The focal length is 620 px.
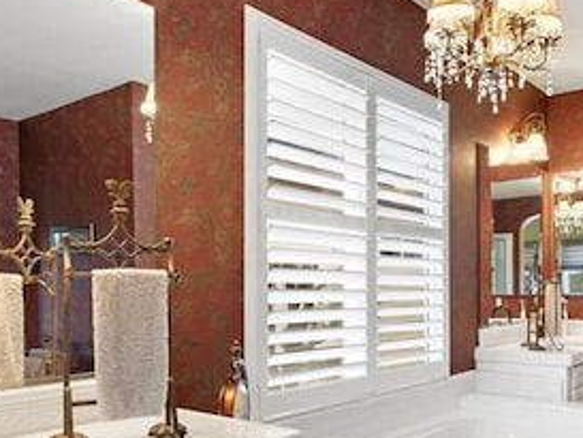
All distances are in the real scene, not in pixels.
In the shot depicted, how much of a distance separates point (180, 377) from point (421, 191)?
1.62 metres

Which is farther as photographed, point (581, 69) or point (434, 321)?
point (581, 69)

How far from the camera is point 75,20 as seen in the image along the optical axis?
185cm

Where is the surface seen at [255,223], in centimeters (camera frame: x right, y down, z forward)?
(-12, 2, 222)

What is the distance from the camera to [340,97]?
267cm

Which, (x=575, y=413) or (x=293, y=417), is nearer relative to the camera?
(x=293, y=417)

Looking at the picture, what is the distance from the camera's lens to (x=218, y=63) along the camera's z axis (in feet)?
7.19

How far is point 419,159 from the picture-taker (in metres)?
3.11

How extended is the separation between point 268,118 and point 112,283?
1028 mm

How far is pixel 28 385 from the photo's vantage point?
1.60m

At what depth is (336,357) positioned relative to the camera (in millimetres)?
2481

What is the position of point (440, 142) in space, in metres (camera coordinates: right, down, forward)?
(0.78, -0.39, 3.25)

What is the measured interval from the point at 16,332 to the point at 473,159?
270 cm

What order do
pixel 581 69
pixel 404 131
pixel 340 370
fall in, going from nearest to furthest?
pixel 340 370
pixel 404 131
pixel 581 69

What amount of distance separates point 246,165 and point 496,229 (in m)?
2.28

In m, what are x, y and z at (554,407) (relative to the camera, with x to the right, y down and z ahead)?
(1.29, 0.92, 2.90)

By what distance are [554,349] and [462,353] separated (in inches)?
22.7

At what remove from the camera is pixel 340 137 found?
2.64 m

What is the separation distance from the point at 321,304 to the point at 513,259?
7.32 feet

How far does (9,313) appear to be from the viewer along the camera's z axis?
1591 mm

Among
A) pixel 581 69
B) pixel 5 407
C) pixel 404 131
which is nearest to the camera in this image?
pixel 5 407

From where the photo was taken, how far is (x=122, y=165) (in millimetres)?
1872

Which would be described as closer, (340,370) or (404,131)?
(340,370)
